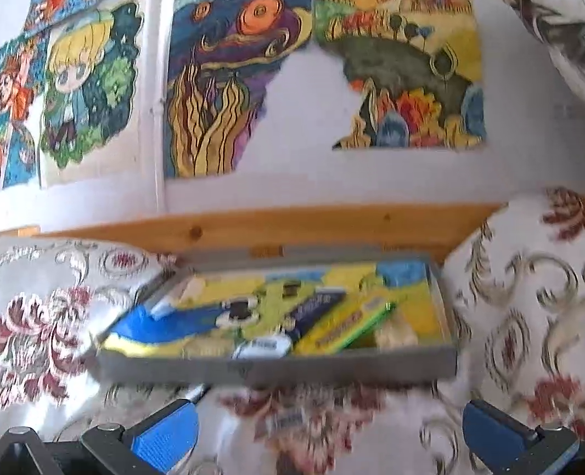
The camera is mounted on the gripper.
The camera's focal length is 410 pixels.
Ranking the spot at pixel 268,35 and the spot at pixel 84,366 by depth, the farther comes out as the spot at pixel 268,35.
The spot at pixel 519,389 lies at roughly 24 cm from the camera.
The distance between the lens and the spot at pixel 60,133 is 72 cm.
